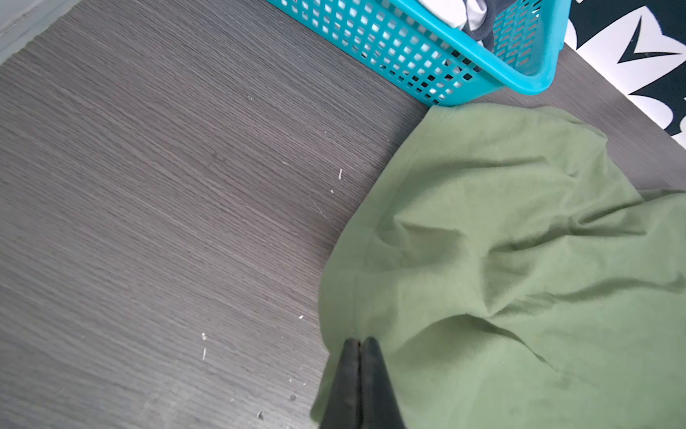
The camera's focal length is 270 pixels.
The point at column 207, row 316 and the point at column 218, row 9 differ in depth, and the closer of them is the point at column 207, row 316.
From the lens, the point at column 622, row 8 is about 14 inches away.
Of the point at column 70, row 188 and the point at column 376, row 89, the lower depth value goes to the point at column 70, row 188.
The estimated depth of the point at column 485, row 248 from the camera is 11 inches.
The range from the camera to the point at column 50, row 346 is 7 inches.
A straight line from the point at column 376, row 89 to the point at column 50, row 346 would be 12 inches long.
